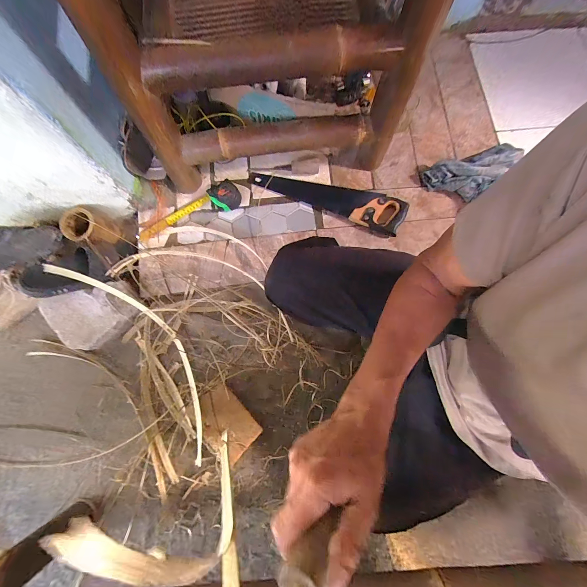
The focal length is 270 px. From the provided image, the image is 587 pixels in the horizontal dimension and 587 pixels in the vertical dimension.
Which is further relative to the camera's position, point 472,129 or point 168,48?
point 472,129

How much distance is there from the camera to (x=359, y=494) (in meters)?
0.227

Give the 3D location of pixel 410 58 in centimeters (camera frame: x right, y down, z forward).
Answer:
(22.5, -45.2, 52.4)

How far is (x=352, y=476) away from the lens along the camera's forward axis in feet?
0.758

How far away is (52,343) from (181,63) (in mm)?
732

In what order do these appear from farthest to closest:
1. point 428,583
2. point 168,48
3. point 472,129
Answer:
point 472,129
point 168,48
point 428,583

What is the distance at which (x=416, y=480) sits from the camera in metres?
0.505

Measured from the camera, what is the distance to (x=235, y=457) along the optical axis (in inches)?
25.32

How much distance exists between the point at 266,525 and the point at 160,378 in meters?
0.437

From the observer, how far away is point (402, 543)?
641mm

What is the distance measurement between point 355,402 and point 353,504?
3.44 inches

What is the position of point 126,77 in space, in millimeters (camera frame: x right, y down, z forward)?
(-289, -373, 471)

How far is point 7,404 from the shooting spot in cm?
69.8

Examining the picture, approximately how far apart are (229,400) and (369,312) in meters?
0.415

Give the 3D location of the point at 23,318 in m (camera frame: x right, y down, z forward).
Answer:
(-0.723, 0.067, 0.729)

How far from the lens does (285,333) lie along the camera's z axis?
72.9cm

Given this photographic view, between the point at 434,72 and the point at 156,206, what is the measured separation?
89.4cm

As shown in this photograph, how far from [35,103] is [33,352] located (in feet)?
1.916

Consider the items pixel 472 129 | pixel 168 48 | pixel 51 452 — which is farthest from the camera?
pixel 472 129

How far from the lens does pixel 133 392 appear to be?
699 millimetres

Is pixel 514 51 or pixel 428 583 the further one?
pixel 514 51

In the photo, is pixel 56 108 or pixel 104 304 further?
pixel 104 304

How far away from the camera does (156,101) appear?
20.53 inches
